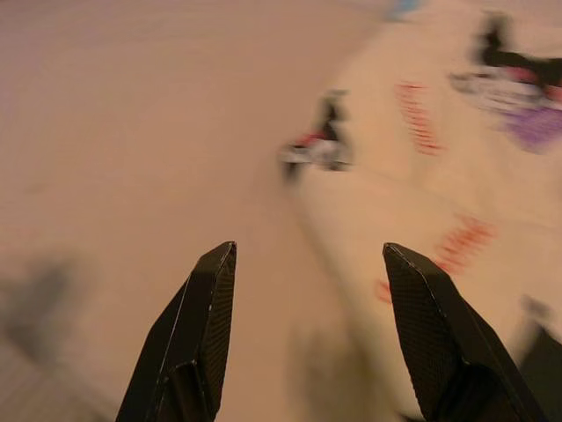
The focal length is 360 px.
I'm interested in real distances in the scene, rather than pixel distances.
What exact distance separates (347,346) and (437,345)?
34.2 cm

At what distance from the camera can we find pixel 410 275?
9.3 cm

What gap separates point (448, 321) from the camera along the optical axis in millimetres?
75

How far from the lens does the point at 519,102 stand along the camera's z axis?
58.2 centimetres

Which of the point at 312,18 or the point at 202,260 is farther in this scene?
the point at 312,18

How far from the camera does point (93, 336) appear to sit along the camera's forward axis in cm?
38.5

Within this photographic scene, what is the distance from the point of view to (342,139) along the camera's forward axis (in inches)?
18.80

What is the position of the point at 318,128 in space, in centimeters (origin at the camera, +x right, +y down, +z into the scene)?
(5.3, -11.5, 50.6)

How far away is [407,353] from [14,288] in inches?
17.97

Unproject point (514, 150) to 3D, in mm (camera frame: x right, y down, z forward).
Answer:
(341, -89, 528)

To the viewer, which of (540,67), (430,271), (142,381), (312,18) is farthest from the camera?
(312,18)

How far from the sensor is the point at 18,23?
81.3 centimetres

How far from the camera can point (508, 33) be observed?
0.648 meters

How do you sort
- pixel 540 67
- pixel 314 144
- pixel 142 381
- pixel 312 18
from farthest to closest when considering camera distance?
1. pixel 312 18
2. pixel 540 67
3. pixel 314 144
4. pixel 142 381

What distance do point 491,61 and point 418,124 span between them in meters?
0.222

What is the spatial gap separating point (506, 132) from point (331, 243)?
352 millimetres

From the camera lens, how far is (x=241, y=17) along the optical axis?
794 mm

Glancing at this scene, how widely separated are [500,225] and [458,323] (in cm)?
38.3

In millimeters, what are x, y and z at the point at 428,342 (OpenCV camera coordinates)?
(33, 29, 81)

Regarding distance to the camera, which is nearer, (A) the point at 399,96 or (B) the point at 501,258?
(B) the point at 501,258

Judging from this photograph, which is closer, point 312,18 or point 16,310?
point 16,310

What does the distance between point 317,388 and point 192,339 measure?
0.344 meters

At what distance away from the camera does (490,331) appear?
74 millimetres
